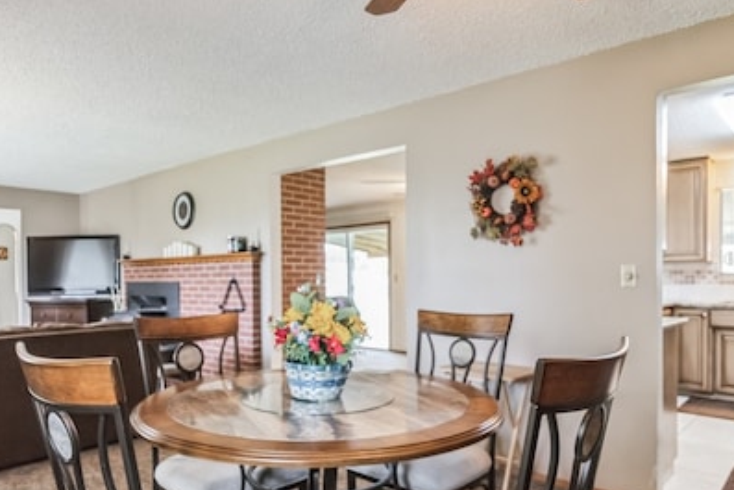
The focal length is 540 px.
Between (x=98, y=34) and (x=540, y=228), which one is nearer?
(x=98, y=34)

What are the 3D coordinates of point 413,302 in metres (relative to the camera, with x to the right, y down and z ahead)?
(0.31, 0.40, 3.72)

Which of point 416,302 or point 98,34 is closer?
point 98,34

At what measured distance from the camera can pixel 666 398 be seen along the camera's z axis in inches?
117

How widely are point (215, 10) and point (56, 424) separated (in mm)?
1834

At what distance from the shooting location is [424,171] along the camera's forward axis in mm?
3699

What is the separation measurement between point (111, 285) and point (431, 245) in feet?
15.7

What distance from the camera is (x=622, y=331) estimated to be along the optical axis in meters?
2.85

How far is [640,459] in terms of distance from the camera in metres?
2.76

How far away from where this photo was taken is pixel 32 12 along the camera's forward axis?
91.8 inches

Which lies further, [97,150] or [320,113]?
[97,150]

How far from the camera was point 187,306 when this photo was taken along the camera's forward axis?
17.7 feet

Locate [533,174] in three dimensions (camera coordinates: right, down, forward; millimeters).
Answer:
(945, -395, 3181)

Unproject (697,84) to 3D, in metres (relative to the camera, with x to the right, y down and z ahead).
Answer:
(1.56, -0.75, 2.68)

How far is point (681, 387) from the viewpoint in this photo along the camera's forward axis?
5134 mm

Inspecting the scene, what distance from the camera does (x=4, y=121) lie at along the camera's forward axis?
13.1 feet

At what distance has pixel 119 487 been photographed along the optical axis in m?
2.74

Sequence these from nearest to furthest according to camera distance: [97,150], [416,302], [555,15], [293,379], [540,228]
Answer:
[293,379] → [555,15] → [540,228] → [416,302] → [97,150]

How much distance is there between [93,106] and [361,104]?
1822 mm

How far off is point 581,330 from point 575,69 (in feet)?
4.64

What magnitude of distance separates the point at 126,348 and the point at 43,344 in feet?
1.83

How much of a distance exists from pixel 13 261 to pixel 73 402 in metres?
7.69

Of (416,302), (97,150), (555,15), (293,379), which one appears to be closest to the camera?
(293,379)
